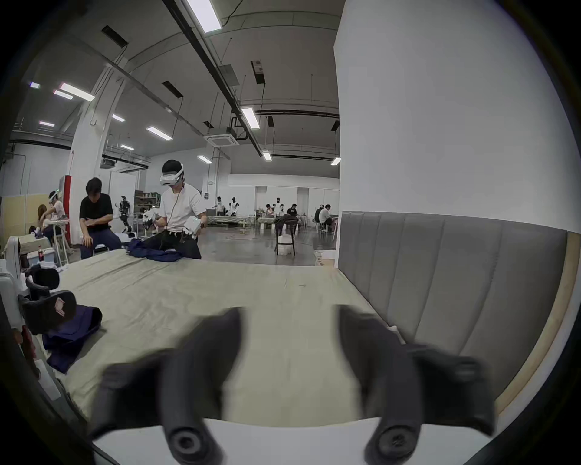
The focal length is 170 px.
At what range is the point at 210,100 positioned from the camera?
195.69 inches

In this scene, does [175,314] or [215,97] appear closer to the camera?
[175,314]

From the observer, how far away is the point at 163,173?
112.4cm

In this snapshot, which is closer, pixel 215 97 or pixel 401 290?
pixel 401 290

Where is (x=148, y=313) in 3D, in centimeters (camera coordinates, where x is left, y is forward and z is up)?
(49.8, 42.6, -28.1)

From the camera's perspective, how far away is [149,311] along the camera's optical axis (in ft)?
1.418

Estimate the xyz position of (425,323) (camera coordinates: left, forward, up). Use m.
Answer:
(-0.344, 0.308, -0.230)

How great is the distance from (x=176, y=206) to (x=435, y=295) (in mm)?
1756

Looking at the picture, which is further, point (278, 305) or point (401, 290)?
point (278, 305)

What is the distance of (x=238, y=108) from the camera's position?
376.3 centimetres

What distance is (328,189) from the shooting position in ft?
26.483

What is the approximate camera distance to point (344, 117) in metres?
1.321

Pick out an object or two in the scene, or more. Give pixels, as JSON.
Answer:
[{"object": "shirt", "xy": [70, 336]}]

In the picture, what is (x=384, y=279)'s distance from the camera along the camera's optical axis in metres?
0.544

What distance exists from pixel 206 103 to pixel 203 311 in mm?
7735

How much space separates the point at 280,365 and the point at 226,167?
9.025 meters

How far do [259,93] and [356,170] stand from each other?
241.07 inches

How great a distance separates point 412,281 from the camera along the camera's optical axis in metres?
0.395
